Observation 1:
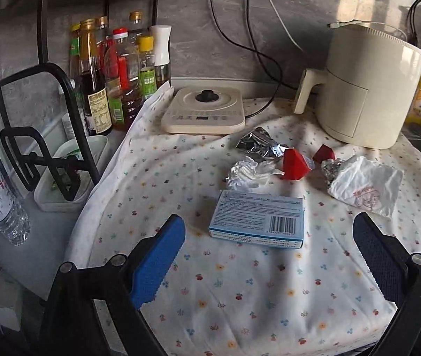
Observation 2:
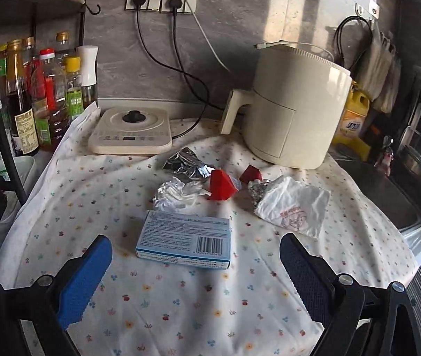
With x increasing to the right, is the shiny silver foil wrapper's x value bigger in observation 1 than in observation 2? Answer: Yes.
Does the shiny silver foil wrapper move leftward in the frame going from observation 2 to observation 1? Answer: No.
